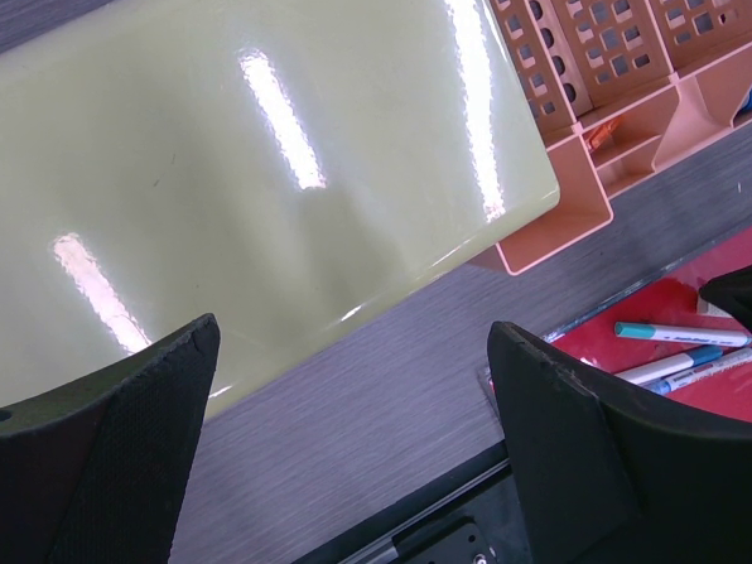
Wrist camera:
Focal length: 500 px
- Robot, how far forward along the gripper's pointing direction is the marker at column 625, row 329 from your fingertips? A rough figure will do.
- approximately 14 centimeters
- left or right of the jaws: the marker at column 625, row 329
- right
